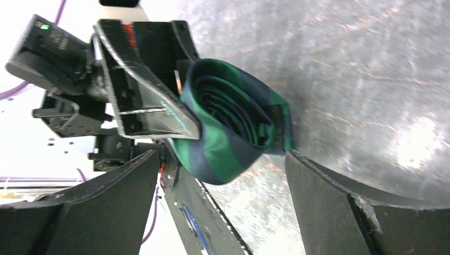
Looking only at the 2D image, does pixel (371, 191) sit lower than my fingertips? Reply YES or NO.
YES
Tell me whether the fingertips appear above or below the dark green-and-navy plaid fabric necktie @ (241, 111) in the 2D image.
below
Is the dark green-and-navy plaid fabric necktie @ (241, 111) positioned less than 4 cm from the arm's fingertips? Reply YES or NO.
NO
